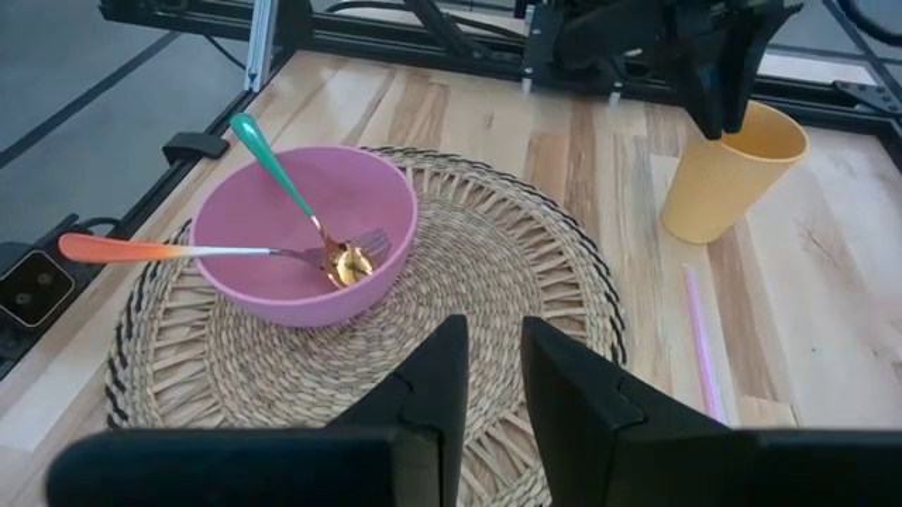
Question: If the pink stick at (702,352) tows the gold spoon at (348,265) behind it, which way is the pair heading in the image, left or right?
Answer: right

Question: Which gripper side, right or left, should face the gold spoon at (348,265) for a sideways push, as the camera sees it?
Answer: left

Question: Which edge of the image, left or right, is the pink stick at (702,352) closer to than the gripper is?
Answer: right

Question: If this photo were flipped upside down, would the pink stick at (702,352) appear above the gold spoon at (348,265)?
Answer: yes

